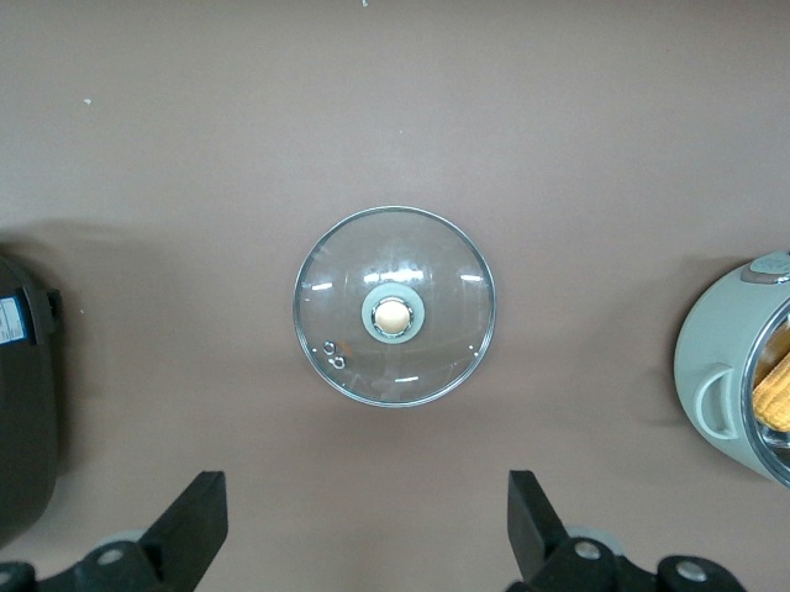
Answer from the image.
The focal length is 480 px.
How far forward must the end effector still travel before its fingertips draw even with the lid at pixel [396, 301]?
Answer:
13.9in
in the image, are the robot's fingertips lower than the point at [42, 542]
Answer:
nope
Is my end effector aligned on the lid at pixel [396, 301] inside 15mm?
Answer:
nope
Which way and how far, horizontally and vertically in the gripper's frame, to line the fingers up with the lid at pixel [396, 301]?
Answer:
right: 0.3in and up: 1.2in
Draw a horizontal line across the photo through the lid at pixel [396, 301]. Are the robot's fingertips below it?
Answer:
yep
